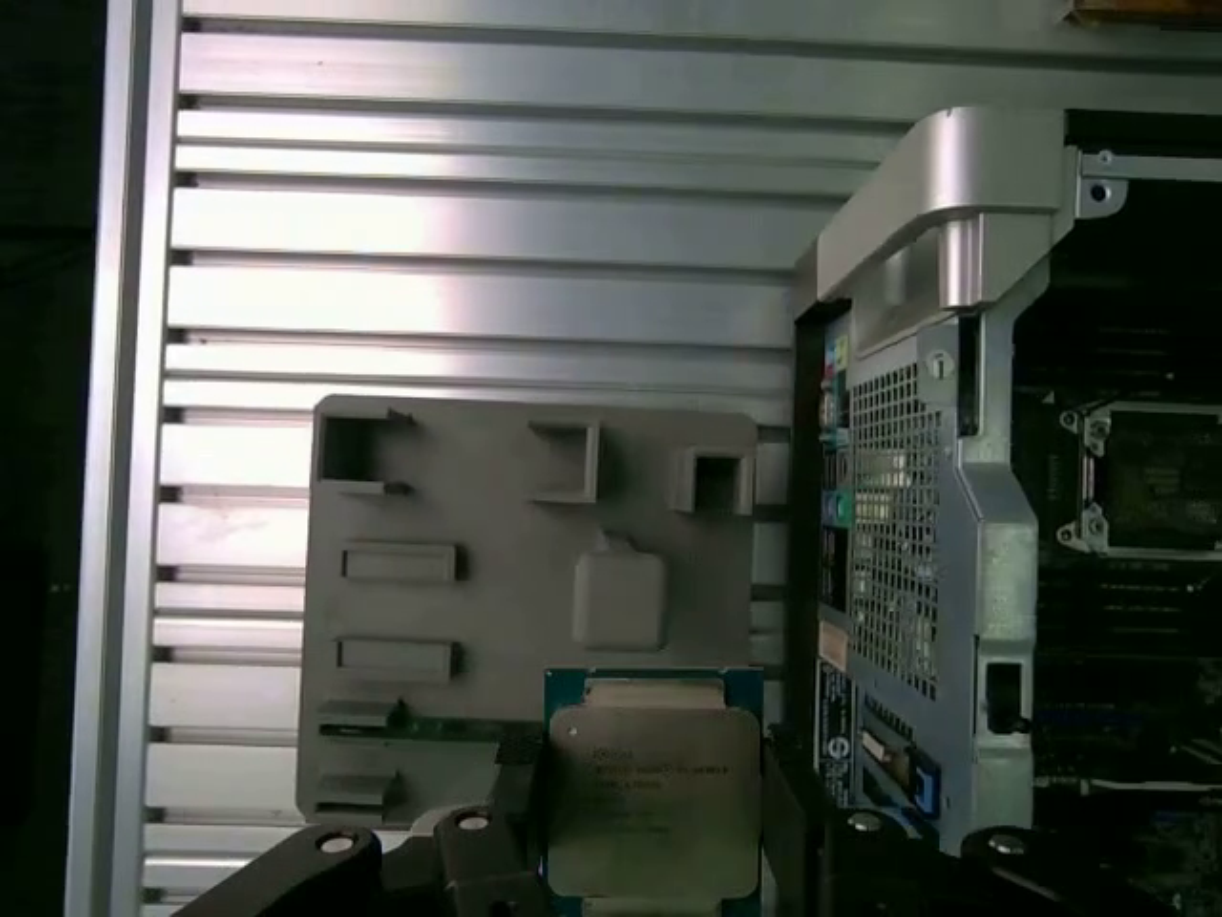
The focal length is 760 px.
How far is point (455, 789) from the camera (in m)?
0.367
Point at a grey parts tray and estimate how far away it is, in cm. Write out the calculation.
Location: (499, 543)
Endpoints: (306, 607), (749, 628)
Size in the image = sqrt((749 - 306)^2 + (628 - 607)^2) = 443 px
Physical size: about 21.7 cm
Distance from the camera = focal length * physical size / size in the image = 760 * 21.7 / 443 = 37.2 cm
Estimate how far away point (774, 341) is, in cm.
38.3
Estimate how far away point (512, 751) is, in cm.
14.4
